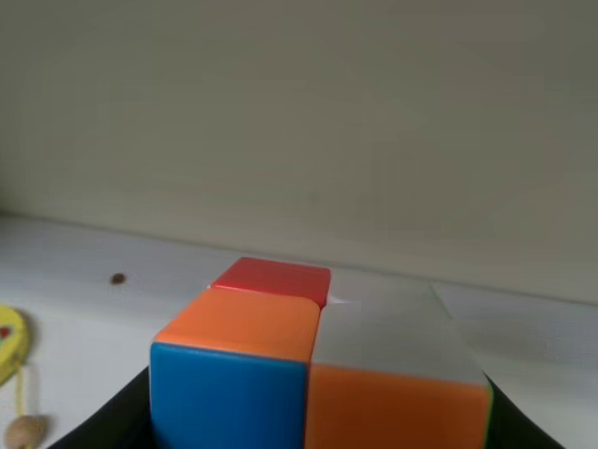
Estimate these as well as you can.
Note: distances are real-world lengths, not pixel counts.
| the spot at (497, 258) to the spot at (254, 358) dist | 8.4 inches |
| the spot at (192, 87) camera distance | 7.6 inches |
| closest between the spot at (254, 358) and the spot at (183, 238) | the spot at (254, 358) |
